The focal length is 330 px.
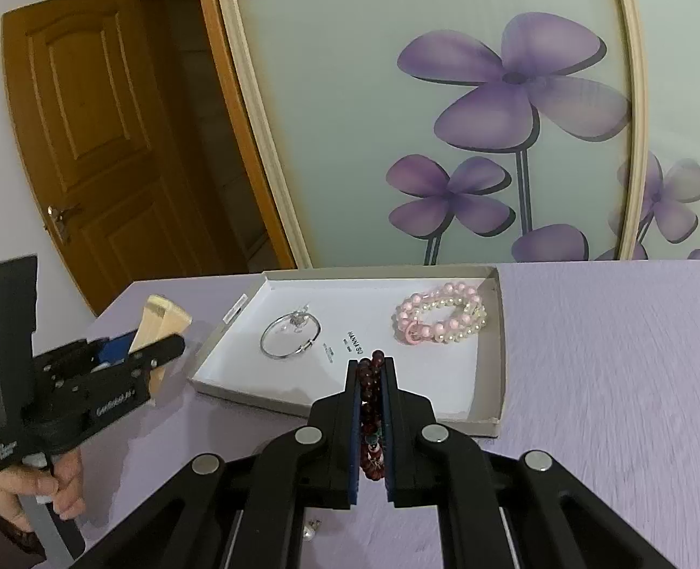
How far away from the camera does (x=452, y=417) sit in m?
0.229

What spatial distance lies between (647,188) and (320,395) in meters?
0.806

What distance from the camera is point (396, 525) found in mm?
172

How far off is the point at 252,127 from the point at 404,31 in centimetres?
38.8

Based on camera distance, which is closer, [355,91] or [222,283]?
[222,283]

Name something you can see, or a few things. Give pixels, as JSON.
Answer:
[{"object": "silver bangle", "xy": [291, 335]}, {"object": "dark red bead strand", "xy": [372, 394]}]

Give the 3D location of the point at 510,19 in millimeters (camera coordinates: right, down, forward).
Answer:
(282, -489, 410)

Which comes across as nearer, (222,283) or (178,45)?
(222,283)

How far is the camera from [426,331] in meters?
0.293

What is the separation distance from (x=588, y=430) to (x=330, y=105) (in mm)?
684

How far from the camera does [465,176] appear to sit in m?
0.633

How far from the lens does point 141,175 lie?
131.3 centimetres

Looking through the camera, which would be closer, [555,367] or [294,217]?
[555,367]

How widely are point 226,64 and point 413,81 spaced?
406 mm

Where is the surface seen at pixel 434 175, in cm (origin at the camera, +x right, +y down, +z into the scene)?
(17.3, -22.6, 65.2)

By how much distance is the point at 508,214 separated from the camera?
64.9 cm

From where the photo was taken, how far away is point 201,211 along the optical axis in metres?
1.758

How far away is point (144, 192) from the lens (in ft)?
4.371
